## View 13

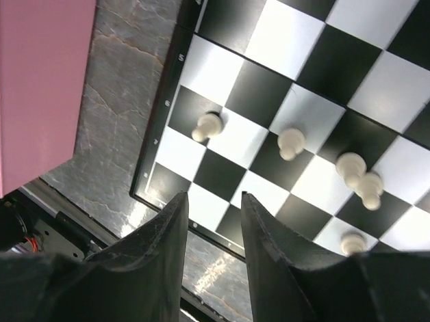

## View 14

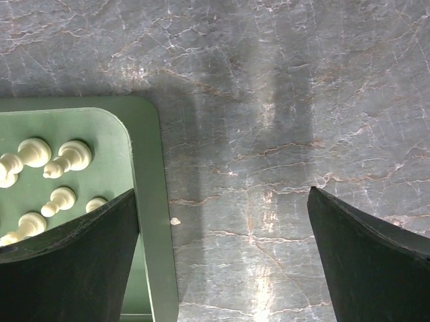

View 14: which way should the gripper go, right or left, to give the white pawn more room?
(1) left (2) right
2
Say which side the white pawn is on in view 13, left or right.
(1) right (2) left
1
